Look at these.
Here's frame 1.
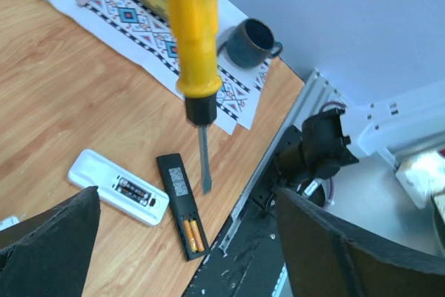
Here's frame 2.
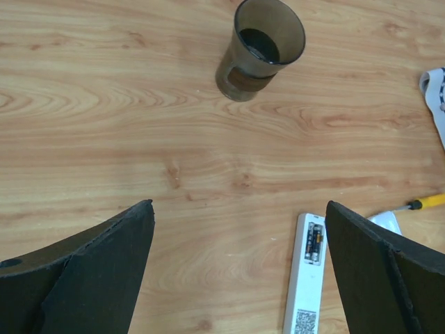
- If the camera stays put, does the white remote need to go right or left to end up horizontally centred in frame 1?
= right
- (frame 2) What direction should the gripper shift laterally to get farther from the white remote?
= left
